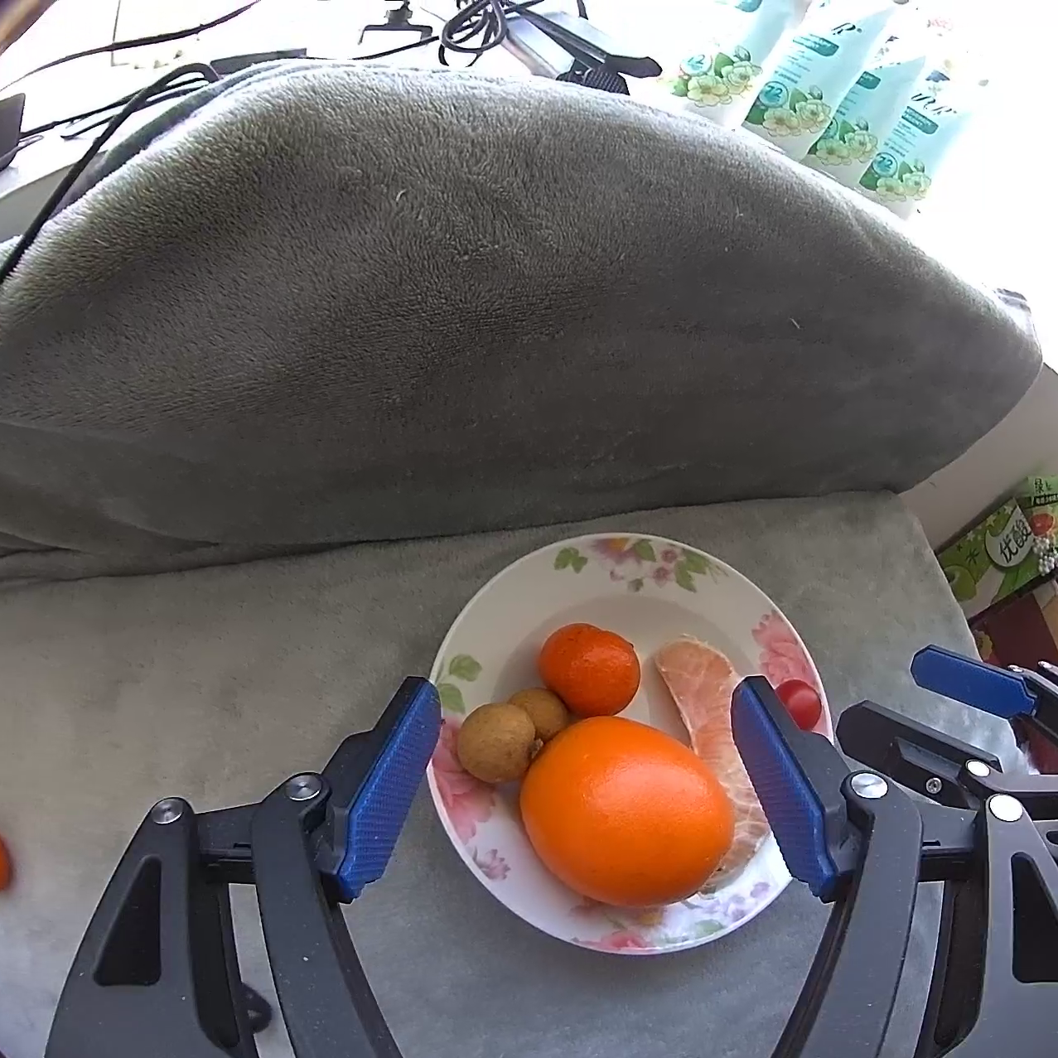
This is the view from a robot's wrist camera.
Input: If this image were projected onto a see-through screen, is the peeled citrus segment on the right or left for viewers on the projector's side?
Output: right
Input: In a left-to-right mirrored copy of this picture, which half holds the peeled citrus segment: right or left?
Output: left
